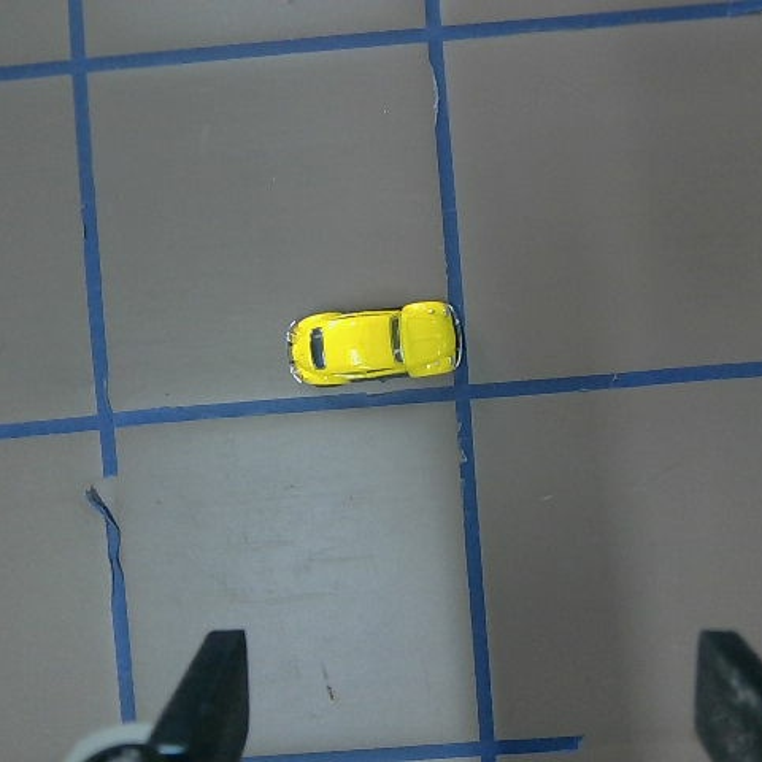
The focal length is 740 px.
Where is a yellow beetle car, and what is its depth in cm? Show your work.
Location: (335, 348)
Edge pixels: (289, 354), (461, 334)
Span in the image = sqrt((461 - 289)^2 + (354 - 334)^2) = 173 px
Actual span: about 11.1 cm
Distance from the camera = focal length * actual span / span in the image = 740 * 11.1 / 173 = 47.5 cm
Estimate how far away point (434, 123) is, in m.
0.488
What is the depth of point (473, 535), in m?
0.491
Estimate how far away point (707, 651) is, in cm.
14.0
